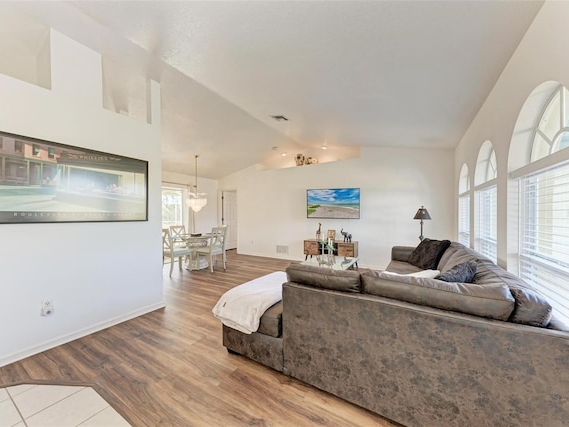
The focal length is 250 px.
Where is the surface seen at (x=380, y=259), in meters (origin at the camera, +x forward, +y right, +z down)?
(5.65, 2.18, 1.04)

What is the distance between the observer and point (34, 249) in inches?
89.7

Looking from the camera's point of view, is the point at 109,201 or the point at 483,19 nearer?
the point at 483,19

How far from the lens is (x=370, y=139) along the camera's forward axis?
5003 mm

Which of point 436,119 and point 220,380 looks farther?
point 436,119

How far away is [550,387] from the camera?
117 cm

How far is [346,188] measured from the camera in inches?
234

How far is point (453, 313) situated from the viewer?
1390 millimetres

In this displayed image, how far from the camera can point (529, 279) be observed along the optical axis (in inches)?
80.8

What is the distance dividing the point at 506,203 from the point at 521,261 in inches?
20.4

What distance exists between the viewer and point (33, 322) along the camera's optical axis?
2.28 m

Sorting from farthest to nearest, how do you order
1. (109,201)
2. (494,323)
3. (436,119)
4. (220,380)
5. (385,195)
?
(385,195) > (436,119) > (109,201) > (220,380) > (494,323)

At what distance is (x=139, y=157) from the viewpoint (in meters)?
3.11

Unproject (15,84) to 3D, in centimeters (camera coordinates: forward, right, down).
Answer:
(216, -235, -113)

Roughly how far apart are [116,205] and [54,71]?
4.59ft

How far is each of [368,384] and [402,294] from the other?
624 millimetres

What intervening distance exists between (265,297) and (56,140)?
2511 millimetres

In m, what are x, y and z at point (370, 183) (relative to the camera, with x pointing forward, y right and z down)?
(5.70, 1.97, -0.69)

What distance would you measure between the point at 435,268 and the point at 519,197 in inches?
59.3

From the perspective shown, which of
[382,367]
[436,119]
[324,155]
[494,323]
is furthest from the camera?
[324,155]

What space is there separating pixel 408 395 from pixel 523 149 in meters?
2.19

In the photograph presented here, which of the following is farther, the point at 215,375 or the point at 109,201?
the point at 109,201

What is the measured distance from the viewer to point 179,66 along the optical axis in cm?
285
